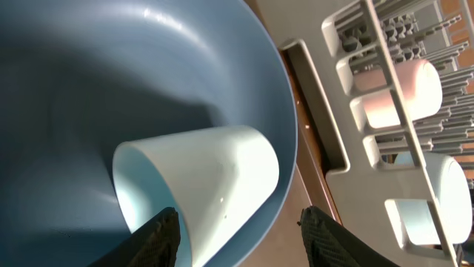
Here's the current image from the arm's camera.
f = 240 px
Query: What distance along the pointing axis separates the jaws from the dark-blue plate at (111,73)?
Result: Around 94 mm forward.
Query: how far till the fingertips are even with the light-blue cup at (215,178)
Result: The light-blue cup at (215,178) is 24 mm ahead.
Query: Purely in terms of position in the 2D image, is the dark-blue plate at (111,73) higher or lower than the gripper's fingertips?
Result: In the 2D image, the dark-blue plate at (111,73) appears higher than the gripper's fingertips.
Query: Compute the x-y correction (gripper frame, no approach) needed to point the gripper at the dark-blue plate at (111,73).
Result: The gripper should go 87 mm to the left and 37 mm up.
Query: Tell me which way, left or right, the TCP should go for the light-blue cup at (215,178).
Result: Going by the photo, left.
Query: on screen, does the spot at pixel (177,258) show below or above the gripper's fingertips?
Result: The spot at pixel (177,258) appears below the gripper's fingertips in the frame.
